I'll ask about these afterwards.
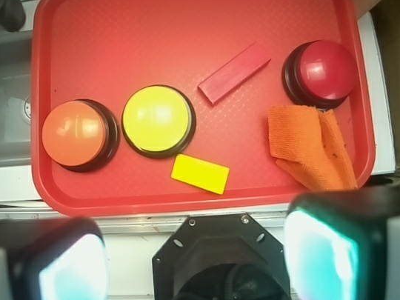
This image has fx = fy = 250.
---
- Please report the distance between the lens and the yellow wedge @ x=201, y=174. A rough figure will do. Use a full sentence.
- The camera's distance to the yellow wedge @ x=201, y=174 comes out to 30 cm.
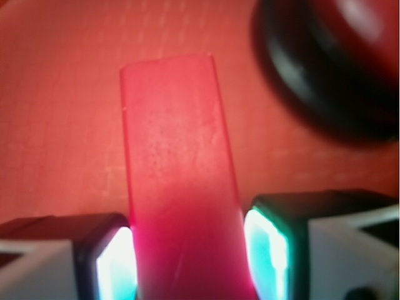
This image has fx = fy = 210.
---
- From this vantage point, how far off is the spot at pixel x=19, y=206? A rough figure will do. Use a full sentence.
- The depth of the spot at pixel x=19, y=206 is 9 cm.
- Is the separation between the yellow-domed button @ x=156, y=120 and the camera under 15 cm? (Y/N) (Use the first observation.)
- N
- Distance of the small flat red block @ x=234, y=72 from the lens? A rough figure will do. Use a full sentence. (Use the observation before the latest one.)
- The depth of the small flat red block @ x=234, y=72 is 29 cm.
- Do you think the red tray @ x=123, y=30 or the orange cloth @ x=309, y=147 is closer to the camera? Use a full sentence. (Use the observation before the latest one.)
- Looking at the red tray @ x=123, y=30 and the orange cloth @ x=309, y=147, the camera sits closer to the orange cloth.
